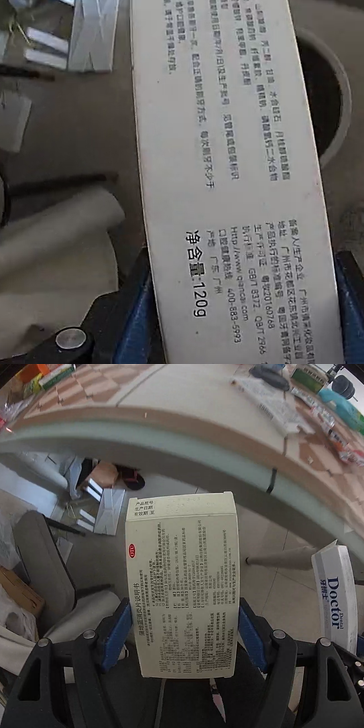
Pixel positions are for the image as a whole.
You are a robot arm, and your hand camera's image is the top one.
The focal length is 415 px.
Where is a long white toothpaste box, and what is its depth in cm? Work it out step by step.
Location: (235, 194)
Edges: (150, 264), (330, 237)
Span in pixels = sqrt((330 - 150)^2 + (264 - 237)^2) = 182 px
Real span ≈ 4.4 cm
Distance = focal length * real span / span in pixels = 415 * 4.4 / 182 = 10.0 cm
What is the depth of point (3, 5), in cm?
95.0
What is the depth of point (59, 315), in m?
0.61
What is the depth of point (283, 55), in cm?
10.9
